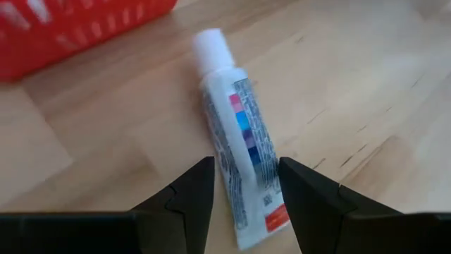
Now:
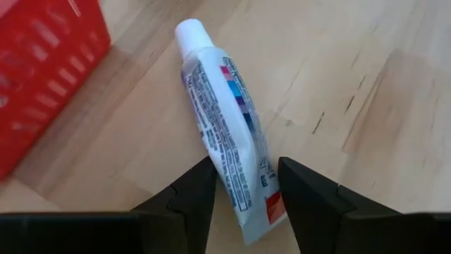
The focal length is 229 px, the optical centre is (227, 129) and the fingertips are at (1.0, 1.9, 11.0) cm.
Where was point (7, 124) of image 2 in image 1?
[51, 35]
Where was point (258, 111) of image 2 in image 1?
[271, 136]
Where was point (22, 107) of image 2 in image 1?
[73, 26]
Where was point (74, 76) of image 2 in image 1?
[129, 19]
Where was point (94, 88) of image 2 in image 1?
[137, 40]
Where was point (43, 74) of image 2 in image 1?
[109, 4]
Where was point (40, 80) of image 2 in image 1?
[104, 8]
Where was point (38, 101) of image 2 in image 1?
[89, 26]
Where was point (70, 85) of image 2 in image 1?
[122, 24]
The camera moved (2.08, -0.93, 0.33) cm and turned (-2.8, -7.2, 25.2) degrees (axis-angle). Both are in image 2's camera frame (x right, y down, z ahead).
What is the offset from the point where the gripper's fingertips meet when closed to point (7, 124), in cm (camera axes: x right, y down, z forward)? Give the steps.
In image 1: (51, 35)
Lens distortion: small
Without the rotation = (51, 35) rotated by (2.8, 7.2, -25.2) degrees = (68, 103)
Shift in x = 68 - 7 = 61 px
Pixels from centre = 68 - 227 = -159 px
Depth = (focal length * move right - pixels from centre * move ahead) / shift = (229 * 2.08 - (-159) * 0.33) / 61 = (476.32 - (-52.47)) / 61 = 528.79 / 61 = 8.7 cm
Right of the camera = (x - centre x) * depth / focal length = (7 - 227) * 8.7 / 229 = -8.4 cm
Down from the camera = (y - centre y) * depth / focal length = (124 - 129) * 8.7 / 229 = -0.2 cm
Offset = (right, down, depth) - fingertips = (-8.4, -0.2, 8.7) - (1.0, 1.9, 11.0) = (-9.4, -2.1, -2.3) cm
Between the fingers? no
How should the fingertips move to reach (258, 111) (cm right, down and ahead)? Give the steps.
In image 1: (271, 136)
Lens distortion: small
Without the rotation = (271, 136) rotated by (2.8, 7.2, -25.2) degrees = (297, 99)
Shift in x = 297 - 258 = 39 px
Pixels from centre = 297 - 227 = 70 px
Depth = (focal length * move right - pixels from centre * move ahead) / shift = (229 * 2.08 - 70 * 0.33) / 39 = (476.32 - 23.1) / 39 = 453.22 / 39 = 11.6 cm
Right of the camera = (x - centre x) * depth / focal length = (258 - 227) * 11.6 / 229 = 1.6 cm
Down from the camera = (y - centre y) * depth / focal length = (111 - 129) * 11.6 / 229 = -0.9 cm
Offset = (right, down, depth) - fingertips = (1.6, -0.9, 11.6) - (1.0, 1.9, 11.0) = (0.6, -2.8, 0.6) cm
Between the fingers? no
